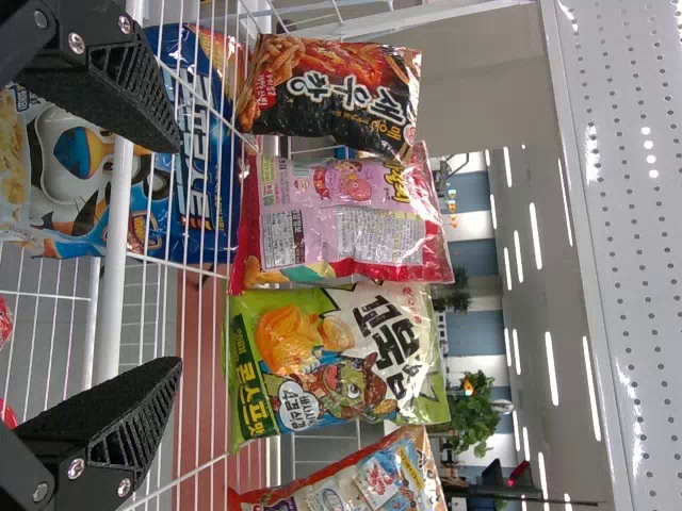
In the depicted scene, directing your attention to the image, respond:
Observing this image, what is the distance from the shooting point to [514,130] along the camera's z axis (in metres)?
1.979

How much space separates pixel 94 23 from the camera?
107mm

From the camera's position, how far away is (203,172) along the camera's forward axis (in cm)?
46.4

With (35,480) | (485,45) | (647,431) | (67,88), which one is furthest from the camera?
(485,45)

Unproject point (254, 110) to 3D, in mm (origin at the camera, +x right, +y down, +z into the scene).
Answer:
(-98, -154, 450)

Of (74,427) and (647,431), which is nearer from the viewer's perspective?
(74,427)

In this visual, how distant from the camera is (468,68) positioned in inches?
62.38

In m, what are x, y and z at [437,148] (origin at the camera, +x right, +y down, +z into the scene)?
(0.471, -0.539, 2.156)

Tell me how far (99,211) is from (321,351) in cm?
27.2

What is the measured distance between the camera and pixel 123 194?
28.4 centimetres

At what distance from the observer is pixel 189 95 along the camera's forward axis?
0.458 metres

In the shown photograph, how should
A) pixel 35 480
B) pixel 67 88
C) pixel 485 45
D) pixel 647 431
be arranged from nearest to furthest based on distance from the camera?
pixel 35 480, pixel 67 88, pixel 647 431, pixel 485 45

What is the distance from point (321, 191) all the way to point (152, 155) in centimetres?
18.5

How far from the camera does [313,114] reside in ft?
1.474

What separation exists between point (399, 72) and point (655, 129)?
28.1 cm

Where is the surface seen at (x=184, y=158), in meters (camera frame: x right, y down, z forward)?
(-0.174, -0.103, 0.452)

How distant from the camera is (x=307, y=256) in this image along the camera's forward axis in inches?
15.83

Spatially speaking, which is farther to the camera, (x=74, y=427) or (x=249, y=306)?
(x=249, y=306)

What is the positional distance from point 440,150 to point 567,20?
173.9 cm

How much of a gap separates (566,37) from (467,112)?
4.781 ft

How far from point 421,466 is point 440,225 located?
249mm

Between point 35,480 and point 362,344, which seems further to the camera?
point 362,344

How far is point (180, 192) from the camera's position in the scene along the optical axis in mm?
450
